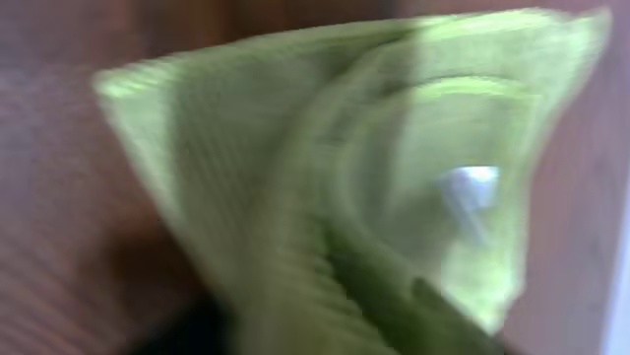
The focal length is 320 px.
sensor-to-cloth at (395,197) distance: 11 centimeters.
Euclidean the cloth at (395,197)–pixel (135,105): 8 centimeters.
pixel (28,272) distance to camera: 7 centimeters.
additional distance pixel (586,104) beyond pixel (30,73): 16 centimeters.
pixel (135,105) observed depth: 7 centimeters.
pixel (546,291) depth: 29 centimeters.
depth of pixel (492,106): 13 centimeters.
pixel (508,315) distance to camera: 25 centimeters.
